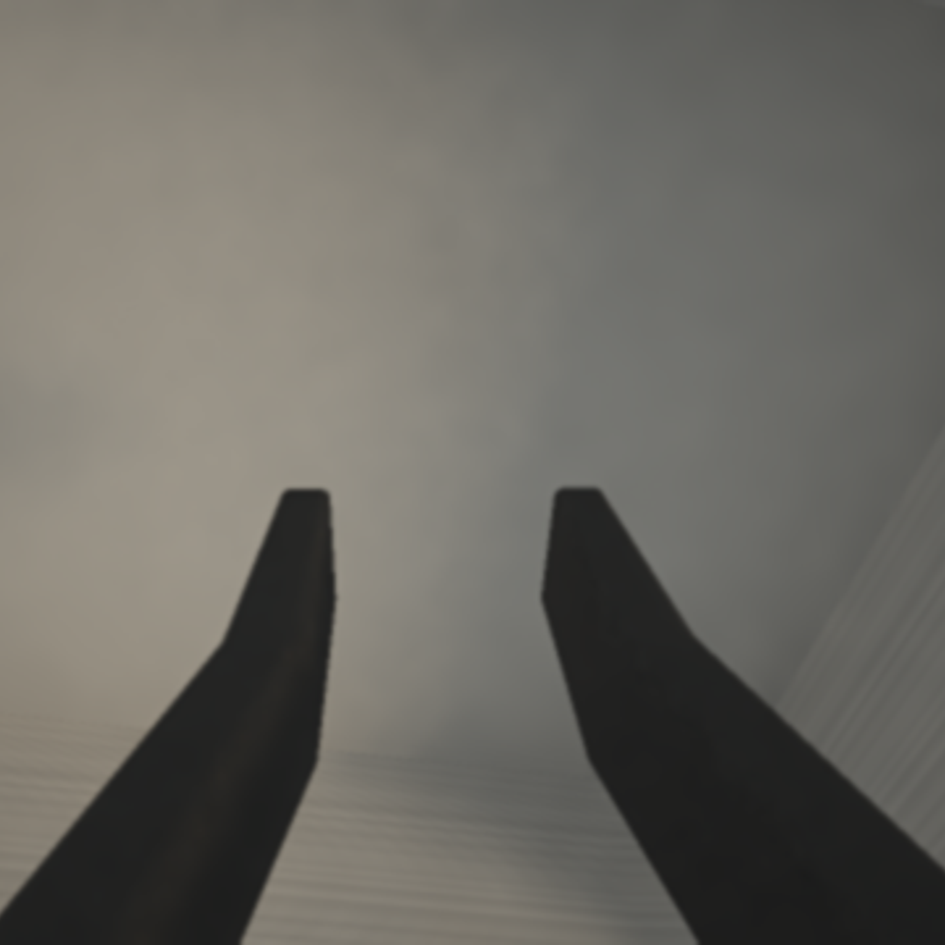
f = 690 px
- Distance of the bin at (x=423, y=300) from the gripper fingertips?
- approximately 55 millimeters
